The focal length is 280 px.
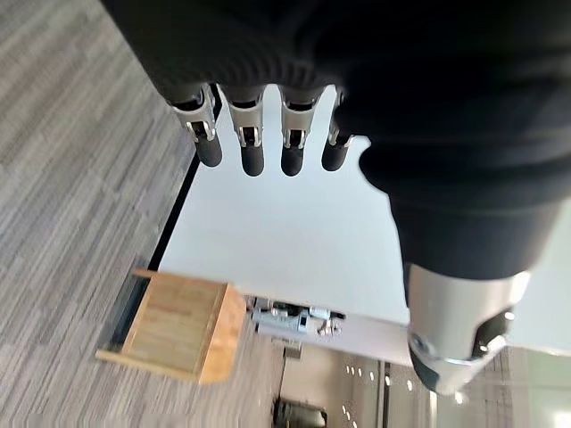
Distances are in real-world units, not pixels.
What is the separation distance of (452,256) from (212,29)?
0.266 ft

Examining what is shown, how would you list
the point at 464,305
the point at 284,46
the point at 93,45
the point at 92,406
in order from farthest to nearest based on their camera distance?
the point at 92,406 > the point at 93,45 > the point at 464,305 > the point at 284,46

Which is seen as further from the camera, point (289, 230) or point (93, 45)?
point (289, 230)

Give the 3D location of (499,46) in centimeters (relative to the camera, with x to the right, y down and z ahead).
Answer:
(3.4, -3.0, 4.6)

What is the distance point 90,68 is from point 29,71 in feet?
0.60

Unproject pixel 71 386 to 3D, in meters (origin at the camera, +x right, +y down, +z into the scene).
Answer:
(-0.733, 0.525, 0.923)

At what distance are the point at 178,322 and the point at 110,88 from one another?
2.760 ft

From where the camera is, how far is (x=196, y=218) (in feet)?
4.34

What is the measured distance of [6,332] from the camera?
703 mm

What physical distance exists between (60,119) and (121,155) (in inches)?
8.98

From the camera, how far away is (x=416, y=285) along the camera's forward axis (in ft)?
0.32

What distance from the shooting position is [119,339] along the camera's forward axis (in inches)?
44.01

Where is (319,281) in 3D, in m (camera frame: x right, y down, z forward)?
(0.117, 0.223, 1.184)

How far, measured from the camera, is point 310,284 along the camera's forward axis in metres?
1.18

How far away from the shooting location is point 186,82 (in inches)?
3.29

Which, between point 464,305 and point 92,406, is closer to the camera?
point 464,305

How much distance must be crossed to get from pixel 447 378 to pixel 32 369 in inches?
43.15

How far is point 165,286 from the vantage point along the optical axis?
1.13 meters

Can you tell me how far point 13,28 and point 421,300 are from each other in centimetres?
96.5

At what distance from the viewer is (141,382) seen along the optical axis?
4.252ft

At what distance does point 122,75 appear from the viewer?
923mm

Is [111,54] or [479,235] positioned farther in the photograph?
[111,54]

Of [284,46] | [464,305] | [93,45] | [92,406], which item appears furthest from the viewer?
[92,406]
